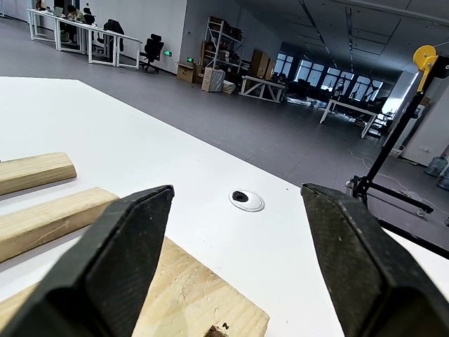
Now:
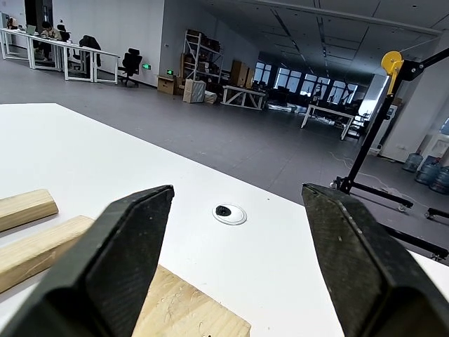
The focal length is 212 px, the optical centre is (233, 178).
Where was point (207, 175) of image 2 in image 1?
[224, 160]
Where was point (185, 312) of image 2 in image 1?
[200, 294]
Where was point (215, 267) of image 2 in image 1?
[231, 253]
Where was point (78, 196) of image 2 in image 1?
[94, 169]
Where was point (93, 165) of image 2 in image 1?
[111, 141]
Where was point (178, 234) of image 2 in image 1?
[193, 215]
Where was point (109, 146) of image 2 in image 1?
[127, 124]
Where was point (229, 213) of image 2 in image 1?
[246, 199]
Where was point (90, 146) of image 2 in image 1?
[108, 123]
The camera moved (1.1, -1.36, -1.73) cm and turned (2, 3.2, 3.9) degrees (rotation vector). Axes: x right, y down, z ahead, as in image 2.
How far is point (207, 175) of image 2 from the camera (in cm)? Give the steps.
In image 1: (224, 160)
Lens distortion: small
With the camera's turn undone = (224, 160) rotated by (-2, -3.2, -3.9) degrees = (211, 168)
Disparity in y = 168 - 175 = -7 px, too small to triangulate
Depth by eye ~ 46.1 cm
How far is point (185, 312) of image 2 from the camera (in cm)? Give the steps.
In image 1: (200, 294)
Lens distortion: small
With the camera's turn undone = (200, 294) rotated by (-2, -3.2, -3.9) degrees = (195, 307)
Disparity in x = 195 - 185 = 10 px
Pixels from centre = 195 - 233 = -38 px
Depth = (focal length * move right - pixels from centre * move ahead) / disparity = (212 * 1.1 - (-38) * (-1.73)) / 10 = (233.2 - 65.74) / 10 = 167.46 / 10 = 16.7 cm
